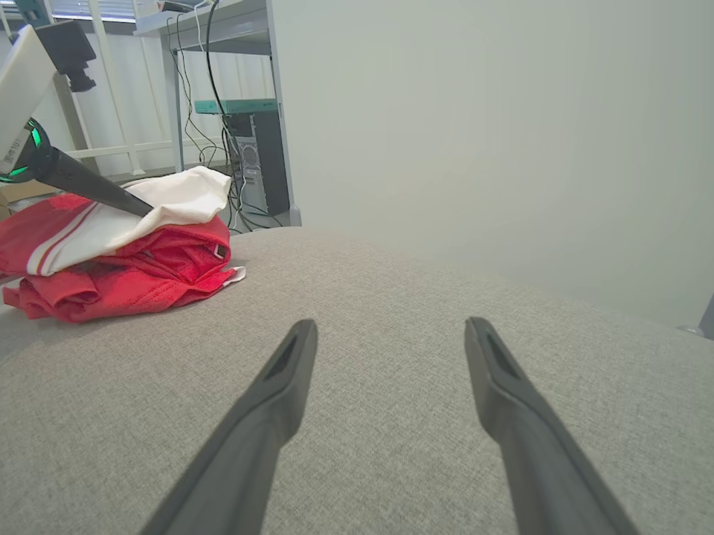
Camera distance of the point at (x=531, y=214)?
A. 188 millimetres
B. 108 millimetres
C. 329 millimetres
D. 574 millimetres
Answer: D
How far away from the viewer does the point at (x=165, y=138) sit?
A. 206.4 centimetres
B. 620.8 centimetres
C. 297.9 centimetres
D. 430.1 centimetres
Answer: A
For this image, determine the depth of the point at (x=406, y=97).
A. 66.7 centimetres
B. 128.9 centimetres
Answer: A
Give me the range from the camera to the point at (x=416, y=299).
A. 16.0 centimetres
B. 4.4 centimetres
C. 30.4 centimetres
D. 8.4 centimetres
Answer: C
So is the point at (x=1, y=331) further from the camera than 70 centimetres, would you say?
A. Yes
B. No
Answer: B
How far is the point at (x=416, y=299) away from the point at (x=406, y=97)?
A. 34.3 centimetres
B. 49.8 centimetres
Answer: B
